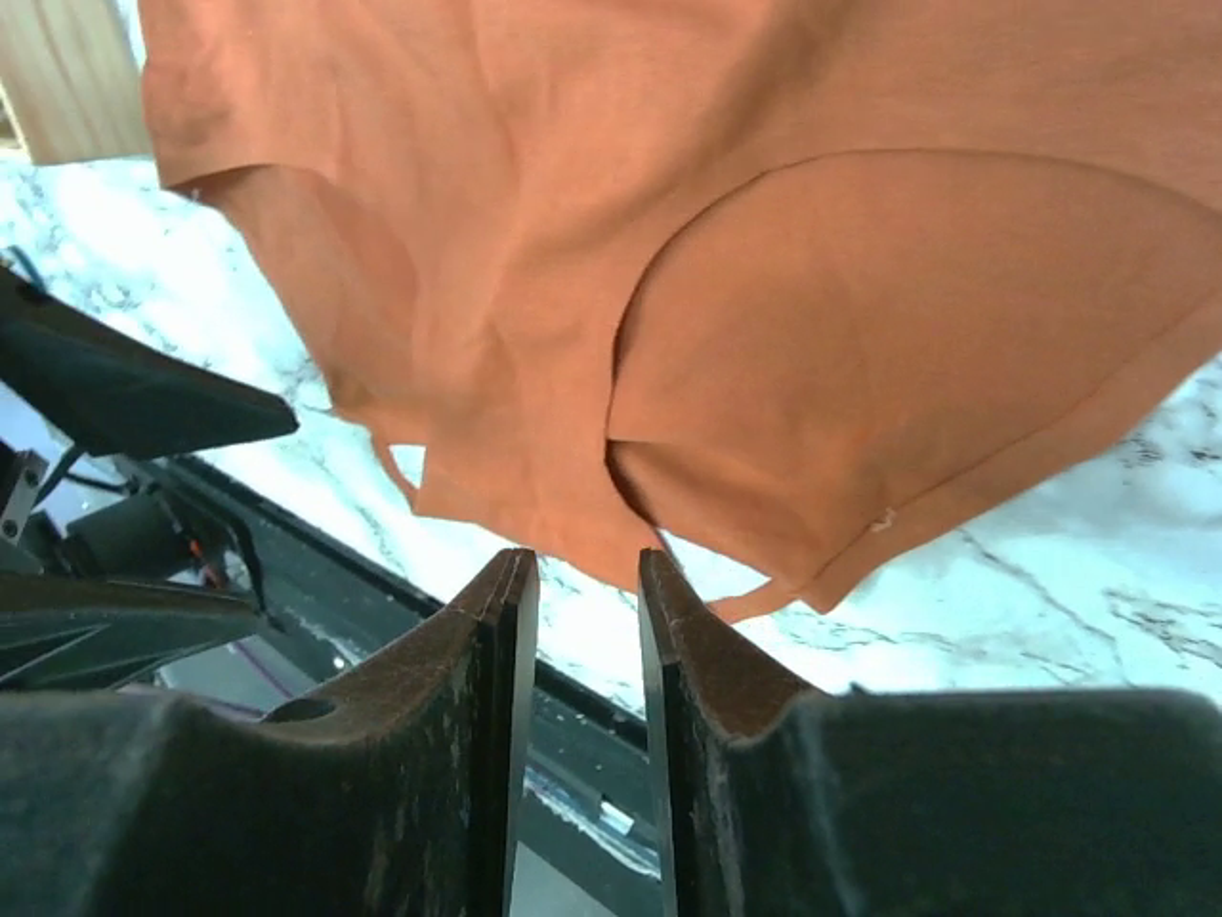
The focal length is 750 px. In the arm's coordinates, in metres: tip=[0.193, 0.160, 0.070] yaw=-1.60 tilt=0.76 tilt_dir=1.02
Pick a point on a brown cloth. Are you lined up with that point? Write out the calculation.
Brown cloth: pixel (778, 281)
Spot straight below the gripper: (746, 447)
Offset right in the picture: about 0.006 m
Offset up in the picture: about 0.044 m
Picture right, in the arm's axes = (cos(yaw), sin(yaw)) = (cos(-1.60), sin(-1.60)) = (-0.029, -1.000)
Picture up, in the arm's axes = (-sin(yaw), cos(yaw)) = (1.000, -0.029)
Move = offset right * picture right + offset up * picture up = 0.006 * (-0.029, -1.000) + 0.044 * (1.000, -0.029) = (0.044, -0.007) m
Target = tip + move = (0.193, 0.160) + (0.044, -0.007) = (0.237, 0.153) m
Length of the move = sqrt(0.044^2 + (-0.007)^2) = 0.045 m
Lined up (within 0.02 m)? 0.045 >= 0.02, so no
